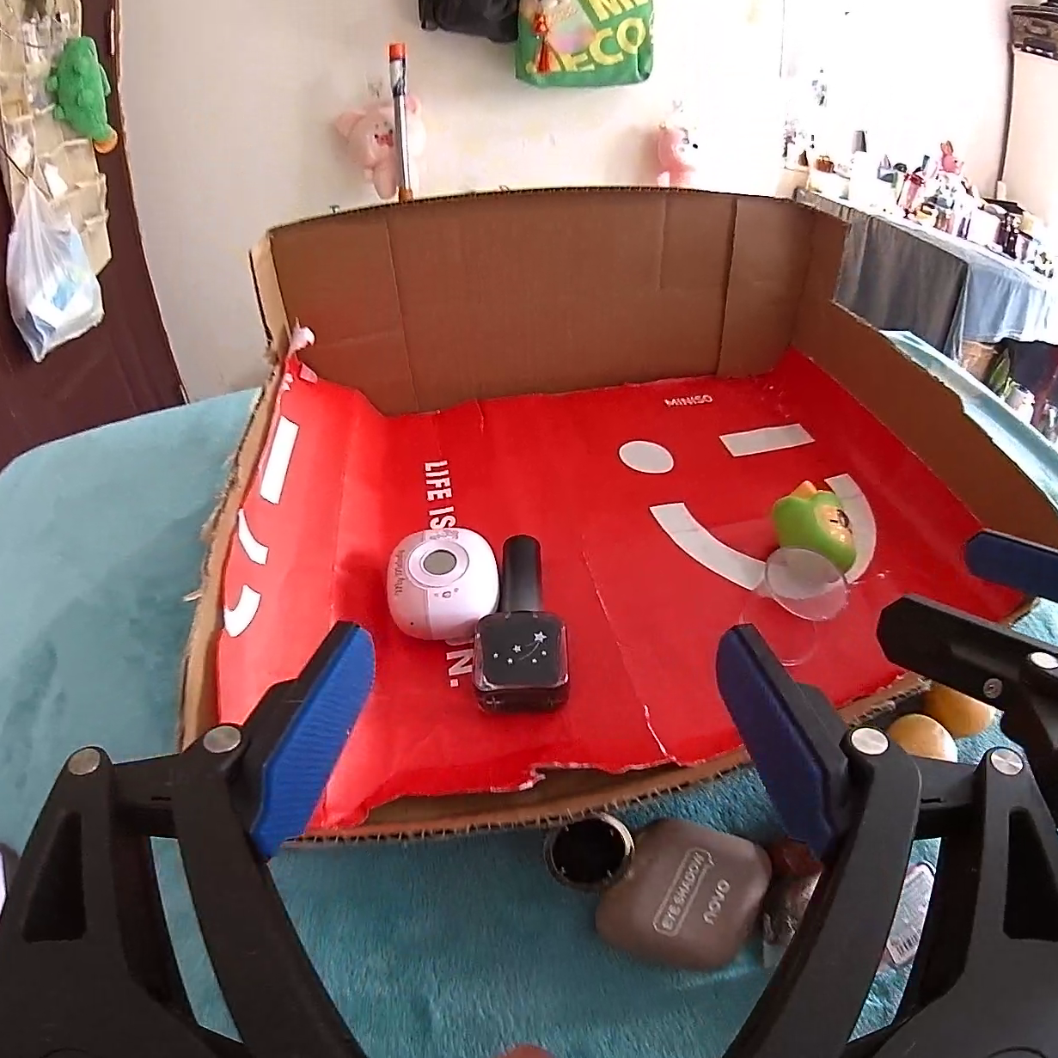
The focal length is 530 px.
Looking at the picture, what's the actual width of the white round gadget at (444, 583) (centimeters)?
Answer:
4.6cm
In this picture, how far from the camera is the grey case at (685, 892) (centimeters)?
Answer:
12.3cm
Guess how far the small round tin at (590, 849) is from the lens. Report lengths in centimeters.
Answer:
12.9cm
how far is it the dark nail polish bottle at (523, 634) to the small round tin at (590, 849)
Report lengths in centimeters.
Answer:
8.3cm
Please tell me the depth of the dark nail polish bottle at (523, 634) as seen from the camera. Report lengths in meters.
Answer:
0.191m
